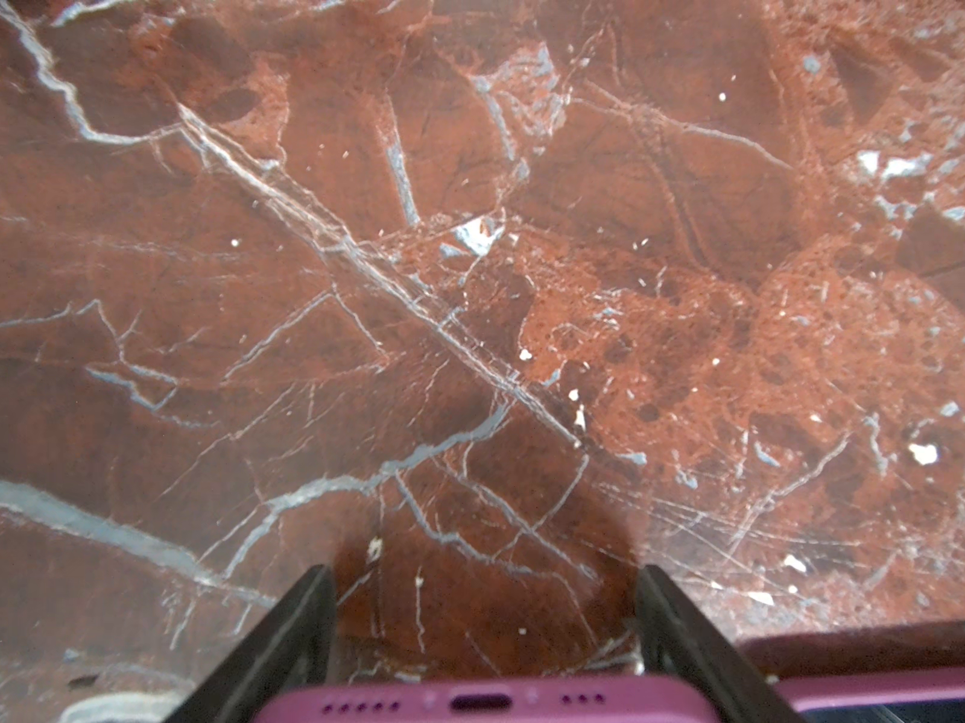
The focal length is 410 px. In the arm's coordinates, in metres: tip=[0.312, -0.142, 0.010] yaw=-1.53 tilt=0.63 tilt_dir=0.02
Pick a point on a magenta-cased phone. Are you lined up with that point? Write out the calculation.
Magenta-cased phone: at (488, 697)
Where the gripper would land if it went straight down: (488, 588)
Error right in the picture ~ -0.001 m
Error up in the picture ~ 0.000 m
Picture right, in the arm's axes = (cos(yaw), sin(yaw)) = (cos(-1.53), sin(-1.53)) = (0.041, -0.999)
Picture up, in the arm's axes = (-sin(yaw), cos(yaw)) = (0.999, 0.041)
Move = error right * picture right + error up * picture up = -0.001 * (0.041, -0.999) + 0.000 * (0.999, 0.041) = (0.000, 0.001) m
Target = tip + move = (0.312, -0.142) + (0.000, 0.001) = (0.312, -0.141) m
Distance to move = sqrt(0.000**2 + 0.001**2) = 0.001 m
Lined up (within 0.02 m)? 0.001 < 0.02, so yes
